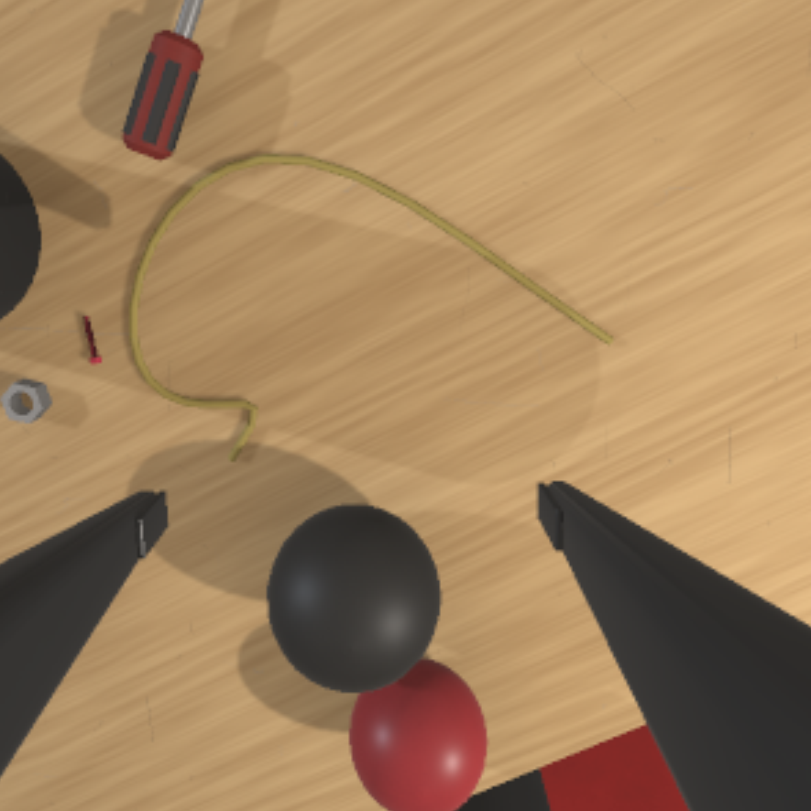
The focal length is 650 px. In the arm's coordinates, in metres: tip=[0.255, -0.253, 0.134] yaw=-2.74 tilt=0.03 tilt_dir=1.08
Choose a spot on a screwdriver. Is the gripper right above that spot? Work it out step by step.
Screwdriver: pixel (174, 61)
Where the gripper would land: (371, 385)
Offset right in the image: about -0.068 m
Offset up in the image: about 0.128 m
Image right, in the arm's axes = (cos(yaw), sin(yaw)) = (cos(-2.74), sin(-2.74)) = (-0.920, -0.391)
Image up, in the arm's axes = (-sin(yaw), cos(yaw)) = (0.391, -0.920)
Move = offset right * image right + offset up * image up = -0.068 * (-0.920, -0.391) + 0.128 * (0.391, -0.920) = (0.113, -0.091) m
New position = tip + move = (0.255, -0.253) + (0.113, -0.091) = (0.368, -0.344) m
Distance to move = sqrt(0.113^2 + (-0.091)^2) = 0.145 m
Lined up (within 0.02 m)? 0.145 >= 0.02, so no
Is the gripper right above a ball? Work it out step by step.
Ball: pixel (353, 597)
Where the gripper would land: (371, 385)
Offset right in the image: about -0.005 m
Offset up in the image: about -0.058 m
Image right, in the arm's axes = (cos(yaw), sin(yaw)) = (cos(-2.74), sin(-2.74)) = (-0.920, -0.391)
Image up, in the arm's axes = (-sin(yaw), cos(yaw)) = (0.391, -0.920)
Move = offset right * image right + offset up * image up = -0.005 * (-0.920, -0.391) + (-0.058) * (0.391, -0.920) = (-0.018, 0.055) m
New position = tip + move = (0.255, -0.253) + (-0.018, 0.055) = (0.237, -0.198) m
Distance to move = sqrt((-0.018)^2 + 0.055^2) = 0.058 m
Lined up (within 0.02 m)? 0.058 >= 0.02, so no
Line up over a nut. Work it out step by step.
Nut: pixel (20, 408)
Where the gripper would land: (371, 385)
Offset right in the image: about -0.151 m
Offset up in the image: about -0.007 m
Image right, in the arm's axes = (cos(yaw), sin(yaw)) = (cos(-2.74), sin(-2.74)) = (-0.920, -0.391)
Image up, in the arm's axes = (-sin(yaw), cos(yaw)) = (0.391, -0.920)
Move = offset right * image right + offset up * image up = -0.151 * (-0.920, -0.391) + (-0.007) * (0.391, -0.920) = (0.136, 0.065) m
New position = tip + move = (0.255, -0.253) + (0.136, 0.065) = (0.391, -0.188) m
Distance to move = sqrt(0.136^2 + 0.065^2) = 0.151 m
Lined up already (within 0.02 m)? 0.151 >= 0.02, so no
